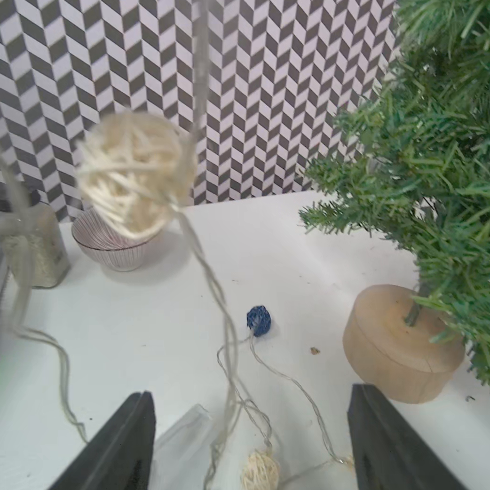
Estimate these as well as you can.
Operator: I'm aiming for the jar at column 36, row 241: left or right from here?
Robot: left
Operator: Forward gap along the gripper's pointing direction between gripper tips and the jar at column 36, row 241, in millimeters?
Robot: 243
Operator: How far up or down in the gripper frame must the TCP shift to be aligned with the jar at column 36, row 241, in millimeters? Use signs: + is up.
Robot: -90
